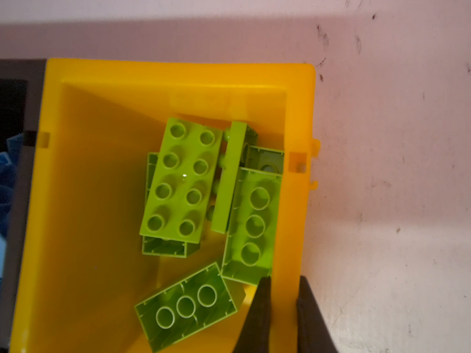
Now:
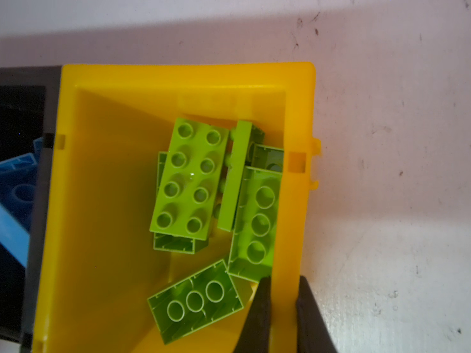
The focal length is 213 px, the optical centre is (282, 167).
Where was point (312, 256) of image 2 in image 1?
hidden
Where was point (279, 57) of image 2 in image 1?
hidden
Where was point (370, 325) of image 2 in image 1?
out of view
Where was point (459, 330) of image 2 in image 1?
out of view
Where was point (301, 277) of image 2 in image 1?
on the gripper
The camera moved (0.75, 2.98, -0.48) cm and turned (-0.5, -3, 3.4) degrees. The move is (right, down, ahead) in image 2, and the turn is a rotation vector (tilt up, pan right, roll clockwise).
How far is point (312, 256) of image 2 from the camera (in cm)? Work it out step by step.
Match in image 1: hidden, so can't triangulate
Estimated depth ≈ 15.1 cm
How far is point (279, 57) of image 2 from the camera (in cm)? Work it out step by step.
Match in image 1: hidden, so can't triangulate
Estimated depth ≈ 16.2 cm
